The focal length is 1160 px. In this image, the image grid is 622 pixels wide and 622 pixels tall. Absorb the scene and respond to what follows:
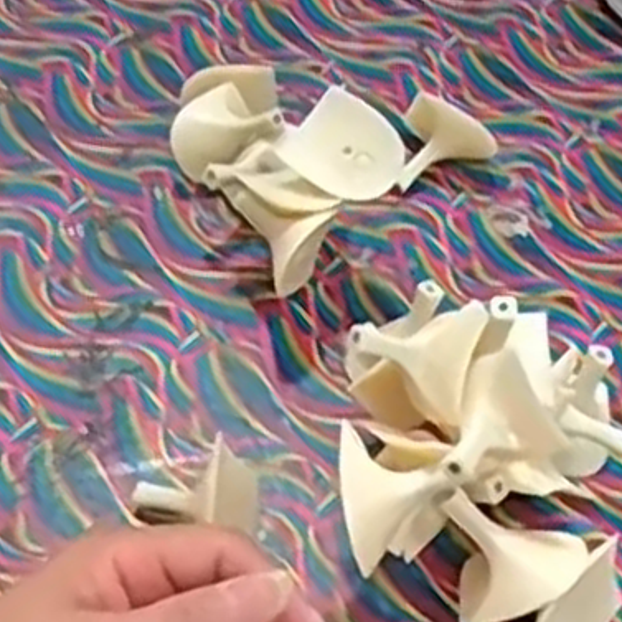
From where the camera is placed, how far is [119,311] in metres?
0.530

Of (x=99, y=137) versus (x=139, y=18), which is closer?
(x=99, y=137)

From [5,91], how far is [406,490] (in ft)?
1.116

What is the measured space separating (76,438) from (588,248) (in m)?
0.269

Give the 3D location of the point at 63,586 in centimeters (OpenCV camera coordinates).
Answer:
(-7.7, 8.6, 36.2)

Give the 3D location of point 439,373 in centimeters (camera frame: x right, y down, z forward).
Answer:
(4.7, 2.3, 42.2)

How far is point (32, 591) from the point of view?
364 mm

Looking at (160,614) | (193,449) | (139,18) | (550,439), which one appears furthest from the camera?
(139,18)

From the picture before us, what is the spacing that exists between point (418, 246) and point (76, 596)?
0.892 feet

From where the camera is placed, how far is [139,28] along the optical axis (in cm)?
66.2

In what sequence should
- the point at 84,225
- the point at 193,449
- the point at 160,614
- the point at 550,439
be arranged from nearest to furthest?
the point at 160,614 → the point at 550,439 → the point at 193,449 → the point at 84,225

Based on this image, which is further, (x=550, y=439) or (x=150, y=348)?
(x=150, y=348)

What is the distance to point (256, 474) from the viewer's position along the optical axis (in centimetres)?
47.5

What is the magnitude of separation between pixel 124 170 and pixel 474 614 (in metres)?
0.288

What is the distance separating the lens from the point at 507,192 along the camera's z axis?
597 millimetres

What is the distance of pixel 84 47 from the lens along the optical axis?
648 mm

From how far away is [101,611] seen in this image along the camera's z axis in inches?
14.15

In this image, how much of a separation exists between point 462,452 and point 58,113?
324 mm

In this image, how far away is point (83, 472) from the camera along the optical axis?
1.554 feet

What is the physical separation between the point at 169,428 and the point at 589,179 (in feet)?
0.867

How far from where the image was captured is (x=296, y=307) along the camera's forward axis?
20.95 inches

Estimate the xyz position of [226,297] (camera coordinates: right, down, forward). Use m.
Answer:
(-0.039, -0.006, 0.538)
